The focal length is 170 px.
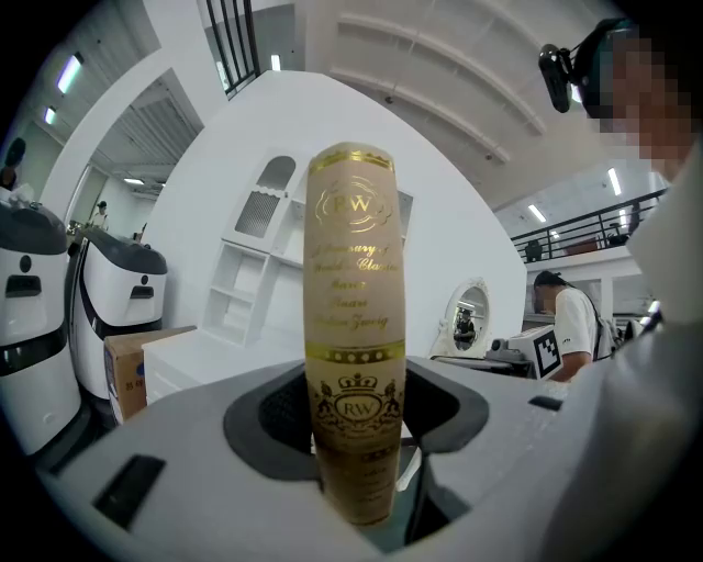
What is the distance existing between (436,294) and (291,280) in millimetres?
1055

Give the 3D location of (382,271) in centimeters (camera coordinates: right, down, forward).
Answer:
(1.3, -0.4, 7.5)

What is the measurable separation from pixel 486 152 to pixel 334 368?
6366mm

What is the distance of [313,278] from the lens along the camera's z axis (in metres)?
0.079

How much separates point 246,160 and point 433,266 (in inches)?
66.25

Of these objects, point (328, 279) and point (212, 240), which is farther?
point (212, 240)

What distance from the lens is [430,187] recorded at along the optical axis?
4.206 ft

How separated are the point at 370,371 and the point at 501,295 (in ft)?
6.583

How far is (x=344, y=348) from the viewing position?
6.9 cm

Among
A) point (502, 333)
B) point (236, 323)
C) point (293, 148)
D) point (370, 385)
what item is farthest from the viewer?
point (502, 333)

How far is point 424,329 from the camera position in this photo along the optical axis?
115.2cm

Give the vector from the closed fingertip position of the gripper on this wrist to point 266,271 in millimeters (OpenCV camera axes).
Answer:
(-447, -92, 669)

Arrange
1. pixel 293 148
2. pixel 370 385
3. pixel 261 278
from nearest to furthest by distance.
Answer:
pixel 370 385 → pixel 261 278 → pixel 293 148

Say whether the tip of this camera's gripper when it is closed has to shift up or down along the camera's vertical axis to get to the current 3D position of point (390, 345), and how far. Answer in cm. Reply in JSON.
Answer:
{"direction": "up", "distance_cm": 2.3}

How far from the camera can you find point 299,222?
103.9 cm

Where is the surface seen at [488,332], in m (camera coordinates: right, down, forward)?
(1.232, 0.483, 1.234)

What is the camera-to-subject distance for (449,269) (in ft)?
4.074

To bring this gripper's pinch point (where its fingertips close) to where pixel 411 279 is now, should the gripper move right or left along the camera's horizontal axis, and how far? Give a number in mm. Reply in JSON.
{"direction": "right", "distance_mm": 408}

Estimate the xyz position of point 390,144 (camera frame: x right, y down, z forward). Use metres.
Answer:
(0.338, -1.238, 1.250)

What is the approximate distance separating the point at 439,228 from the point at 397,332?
1439 mm

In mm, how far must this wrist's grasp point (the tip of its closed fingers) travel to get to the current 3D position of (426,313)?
1202

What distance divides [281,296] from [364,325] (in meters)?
1.033

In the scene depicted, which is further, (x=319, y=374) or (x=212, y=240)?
(x=212, y=240)

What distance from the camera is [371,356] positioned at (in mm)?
69

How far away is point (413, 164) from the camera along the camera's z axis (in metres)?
1.275

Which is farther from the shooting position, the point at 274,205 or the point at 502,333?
the point at 502,333

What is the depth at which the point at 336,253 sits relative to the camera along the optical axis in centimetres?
7.5
